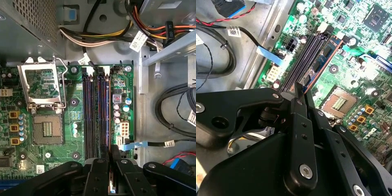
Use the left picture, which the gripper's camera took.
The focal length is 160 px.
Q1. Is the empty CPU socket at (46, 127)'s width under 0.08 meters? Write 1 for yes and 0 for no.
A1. 1

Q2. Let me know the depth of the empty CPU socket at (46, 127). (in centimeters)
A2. 22.2 centimeters

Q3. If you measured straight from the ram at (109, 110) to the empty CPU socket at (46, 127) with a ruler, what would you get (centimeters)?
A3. 9.0 centimeters

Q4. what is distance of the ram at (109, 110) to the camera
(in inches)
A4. 8.2 inches

